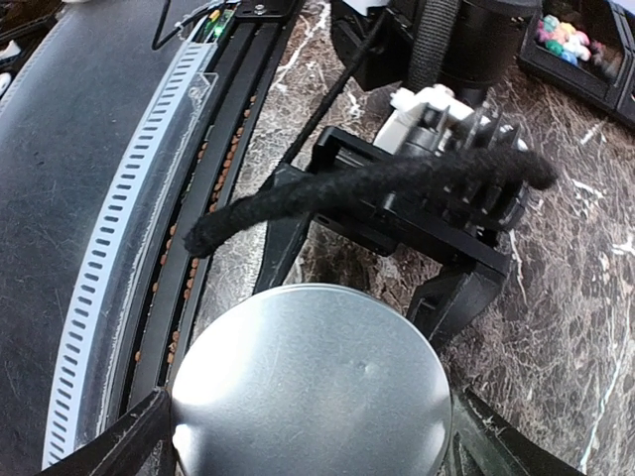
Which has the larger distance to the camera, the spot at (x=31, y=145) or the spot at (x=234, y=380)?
spot at (x=31, y=145)
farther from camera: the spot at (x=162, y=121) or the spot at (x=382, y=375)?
spot at (x=162, y=121)
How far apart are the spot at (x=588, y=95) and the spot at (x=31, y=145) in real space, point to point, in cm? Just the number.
64.7
